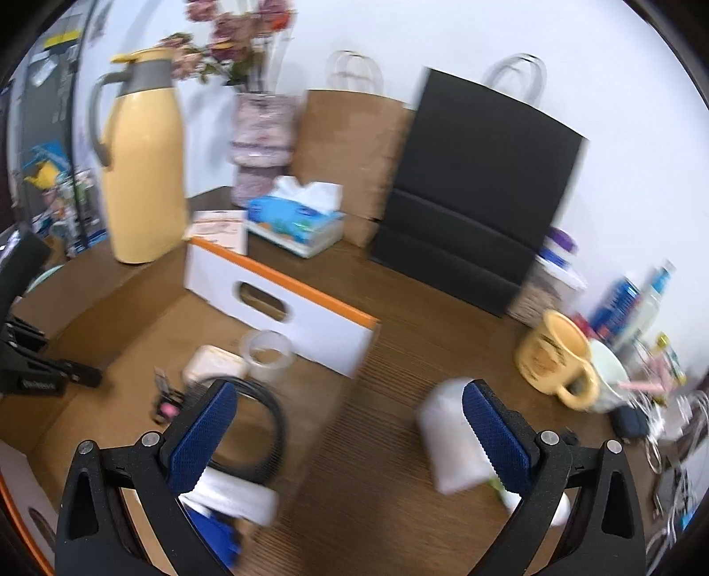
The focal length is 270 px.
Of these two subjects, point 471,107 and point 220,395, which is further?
point 471,107

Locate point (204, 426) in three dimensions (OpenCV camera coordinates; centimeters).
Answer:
(-4.9, 4.3, 7.6)

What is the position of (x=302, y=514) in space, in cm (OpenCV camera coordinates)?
(-3.4, 15.4, 15.0)

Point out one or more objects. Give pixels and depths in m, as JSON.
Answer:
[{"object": "yellow mug", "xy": [553, 359], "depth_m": 0.263}]

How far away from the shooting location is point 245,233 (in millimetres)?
423

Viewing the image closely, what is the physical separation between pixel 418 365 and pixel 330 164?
355mm

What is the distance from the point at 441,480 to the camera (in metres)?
0.175

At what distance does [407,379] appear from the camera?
0.886ft

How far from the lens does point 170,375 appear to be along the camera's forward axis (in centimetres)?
20.6

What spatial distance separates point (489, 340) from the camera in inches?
13.64

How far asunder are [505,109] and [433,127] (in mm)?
108

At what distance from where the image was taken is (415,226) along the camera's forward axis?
38.4cm

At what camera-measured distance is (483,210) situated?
333 mm

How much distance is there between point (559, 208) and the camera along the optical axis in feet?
0.918

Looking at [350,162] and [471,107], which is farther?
[350,162]

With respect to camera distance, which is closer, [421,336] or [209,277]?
[209,277]

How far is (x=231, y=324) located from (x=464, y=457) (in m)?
0.250

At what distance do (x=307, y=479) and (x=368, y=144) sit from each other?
0.446m
